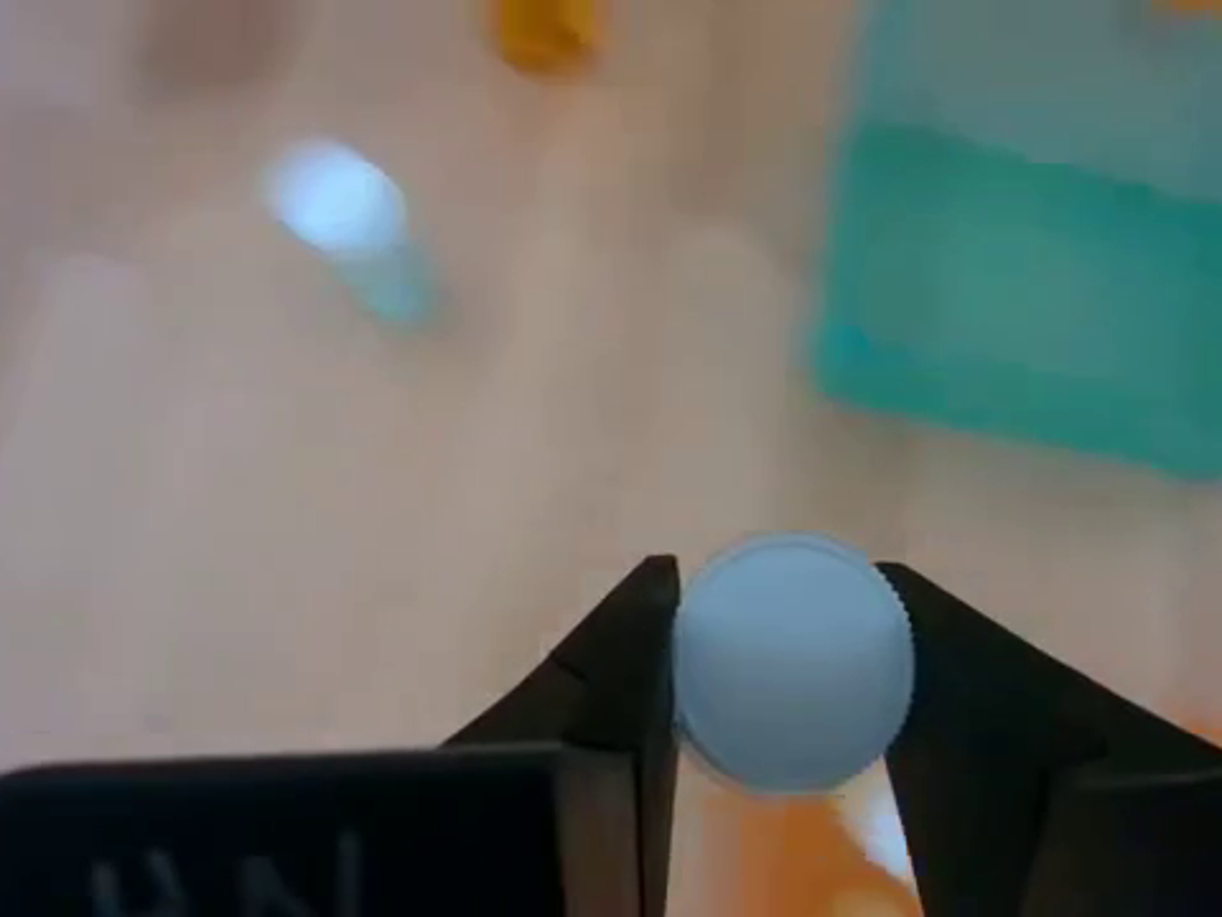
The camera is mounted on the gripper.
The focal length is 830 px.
Question: To swap the places of the small bottle @ (x=337, y=205) and the white cap @ (x=790, y=620), which way in the image must the small bottle @ (x=337, y=205) move, right or left?
Answer: Right.

Question: Which way does the white cap @ (x=790, y=620) slide in the picture if it's pulled toward the small bottle @ (x=337, y=205), right or left?
Answer: Left.

